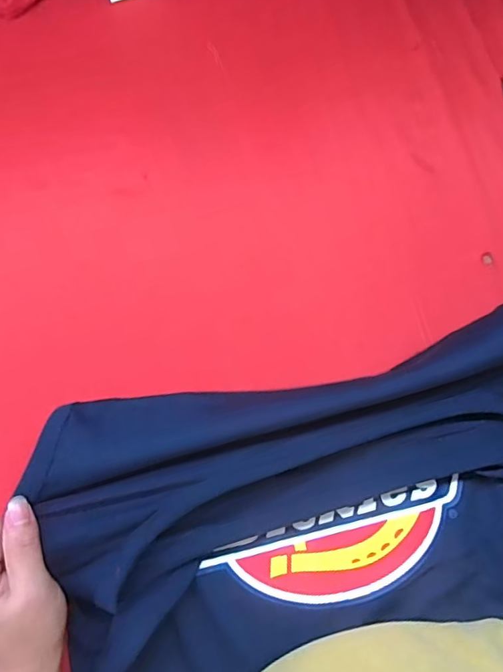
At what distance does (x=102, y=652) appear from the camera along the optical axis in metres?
0.328

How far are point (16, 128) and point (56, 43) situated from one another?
0.356ft

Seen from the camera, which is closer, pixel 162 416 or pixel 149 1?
pixel 162 416

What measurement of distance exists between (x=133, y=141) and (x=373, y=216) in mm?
243

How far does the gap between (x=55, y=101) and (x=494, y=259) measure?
1.483 feet

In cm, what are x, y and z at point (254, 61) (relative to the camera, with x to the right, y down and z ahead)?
(0.3, -28.3, 49.7)

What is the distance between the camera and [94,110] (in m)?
0.481

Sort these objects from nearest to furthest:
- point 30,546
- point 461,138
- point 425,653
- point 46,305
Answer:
point 425,653
point 30,546
point 46,305
point 461,138

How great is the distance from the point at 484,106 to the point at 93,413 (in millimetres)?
472

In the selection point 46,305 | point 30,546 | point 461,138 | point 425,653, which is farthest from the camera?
point 461,138

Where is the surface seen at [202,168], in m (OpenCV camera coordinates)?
(-0.047, -0.161, 0.465)

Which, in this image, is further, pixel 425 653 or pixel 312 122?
pixel 312 122

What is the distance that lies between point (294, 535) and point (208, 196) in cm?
30.7

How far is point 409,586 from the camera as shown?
0.363 m

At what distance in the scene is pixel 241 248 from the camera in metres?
0.441

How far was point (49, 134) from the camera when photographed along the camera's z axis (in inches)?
18.68

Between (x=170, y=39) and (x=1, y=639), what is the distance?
0.541 meters

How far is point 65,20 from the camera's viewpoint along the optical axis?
1.684ft

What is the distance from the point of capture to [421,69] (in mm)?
498

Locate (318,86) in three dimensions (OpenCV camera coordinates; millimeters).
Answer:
(69, -256, 494)

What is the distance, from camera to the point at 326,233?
0.445m

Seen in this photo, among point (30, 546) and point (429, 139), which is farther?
point (429, 139)

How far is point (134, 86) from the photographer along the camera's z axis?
492 millimetres
